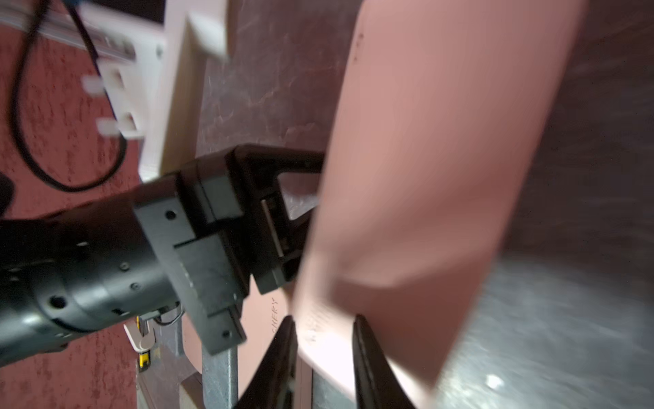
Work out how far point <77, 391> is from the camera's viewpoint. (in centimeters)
54.0cm.

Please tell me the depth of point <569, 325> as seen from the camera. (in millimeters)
93mm.

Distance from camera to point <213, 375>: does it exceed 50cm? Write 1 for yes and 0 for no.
0

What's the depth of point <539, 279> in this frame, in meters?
0.098m.

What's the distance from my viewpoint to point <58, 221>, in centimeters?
9.8cm.

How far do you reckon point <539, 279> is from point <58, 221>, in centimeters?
20.8cm.

